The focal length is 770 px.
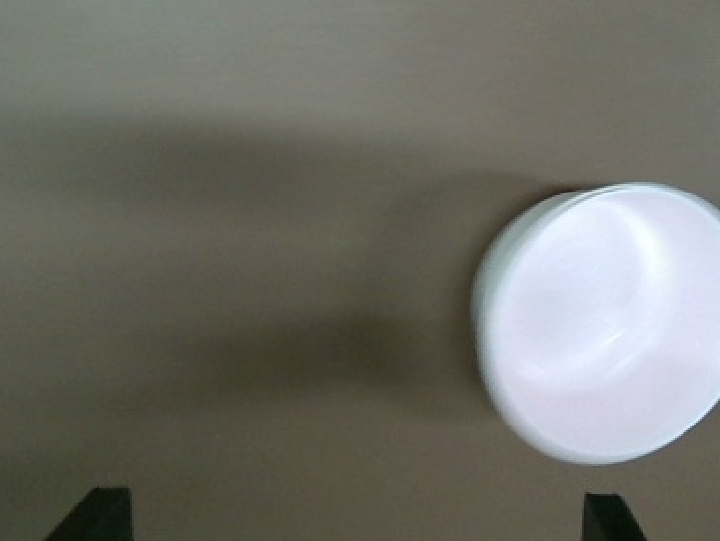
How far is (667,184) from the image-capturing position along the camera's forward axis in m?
0.360

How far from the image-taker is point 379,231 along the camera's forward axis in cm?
34.0

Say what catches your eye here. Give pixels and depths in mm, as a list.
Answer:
- pale whitish wall (492, 293): 341 mm

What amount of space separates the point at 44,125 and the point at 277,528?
0.205m

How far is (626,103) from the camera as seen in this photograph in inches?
13.61

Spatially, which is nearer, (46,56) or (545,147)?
(46,56)

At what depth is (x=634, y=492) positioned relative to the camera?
0.404 m

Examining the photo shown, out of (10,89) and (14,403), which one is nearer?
(10,89)

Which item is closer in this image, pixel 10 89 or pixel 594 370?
pixel 10 89

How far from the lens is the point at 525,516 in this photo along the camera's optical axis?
0.389 metres

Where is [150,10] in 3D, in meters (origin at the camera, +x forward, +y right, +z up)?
(0.300, -0.082, 0.103)

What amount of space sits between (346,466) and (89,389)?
0.392ft

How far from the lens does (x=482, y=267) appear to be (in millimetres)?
352

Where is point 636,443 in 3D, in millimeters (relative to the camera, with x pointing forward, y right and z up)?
(360, 131, -82)

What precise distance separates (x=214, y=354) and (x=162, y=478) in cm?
6.1

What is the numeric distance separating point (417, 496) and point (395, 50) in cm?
21.0

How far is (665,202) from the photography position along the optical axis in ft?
1.123

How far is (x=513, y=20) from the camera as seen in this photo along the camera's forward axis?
326 millimetres
